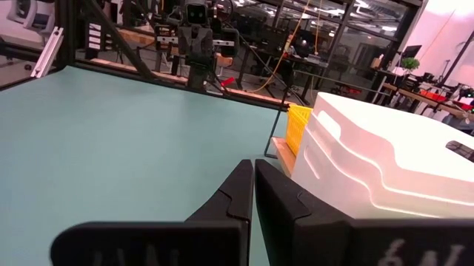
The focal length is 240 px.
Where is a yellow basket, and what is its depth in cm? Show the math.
Position in the image: (298, 113)
Opposite edges: (288, 144), (301, 107)
Size in the image = √((301 − 288)² + (144 − 107)²) = 39 px
True size ≈ 7.4 cm
Depth = focal length × true size ÷ size in the image = 240 × 7.4 ÷ 39 = 45.5 cm
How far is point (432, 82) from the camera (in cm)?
329.9
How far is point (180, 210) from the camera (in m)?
0.304
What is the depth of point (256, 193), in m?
0.097
